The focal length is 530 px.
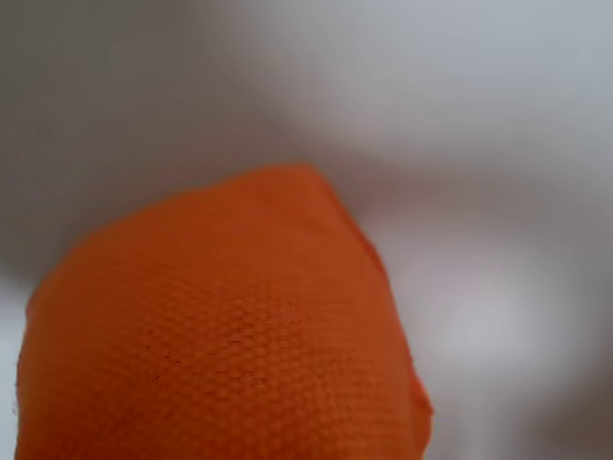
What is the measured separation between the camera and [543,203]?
0.455 ft

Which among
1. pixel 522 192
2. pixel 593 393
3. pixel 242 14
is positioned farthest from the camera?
pixel 593 393

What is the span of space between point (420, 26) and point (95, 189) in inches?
3.18

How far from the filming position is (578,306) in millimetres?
156

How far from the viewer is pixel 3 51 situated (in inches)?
4.11

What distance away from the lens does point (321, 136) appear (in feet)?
0.401

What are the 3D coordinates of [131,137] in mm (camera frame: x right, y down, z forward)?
(-39, -20, 116)

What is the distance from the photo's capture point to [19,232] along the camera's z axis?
0.122 meters

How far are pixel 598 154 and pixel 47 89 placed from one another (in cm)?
12.9

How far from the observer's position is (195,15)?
0.107 metres

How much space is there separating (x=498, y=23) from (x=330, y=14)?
0.120ft

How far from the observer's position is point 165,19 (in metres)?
0.106

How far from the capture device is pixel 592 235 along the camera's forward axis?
0.145 metres

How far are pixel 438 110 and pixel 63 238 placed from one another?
0.307ft

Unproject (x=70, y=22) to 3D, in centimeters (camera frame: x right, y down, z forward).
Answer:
(-4.7, -4.2, 10.4)

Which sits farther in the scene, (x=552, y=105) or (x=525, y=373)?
(x=525, y=373)

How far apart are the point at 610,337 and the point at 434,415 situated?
0.057 metres

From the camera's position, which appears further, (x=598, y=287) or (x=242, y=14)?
(x=598, y=287)

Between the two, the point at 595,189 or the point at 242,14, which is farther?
the point at 595,189

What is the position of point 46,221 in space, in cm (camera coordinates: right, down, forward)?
(-6.1, -0.2, 12.2)

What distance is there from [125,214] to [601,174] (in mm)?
118

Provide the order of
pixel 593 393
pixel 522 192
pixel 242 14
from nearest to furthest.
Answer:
pixel 242 14
pixel 522 192
pixel 593 393

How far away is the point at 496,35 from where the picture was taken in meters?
0.118
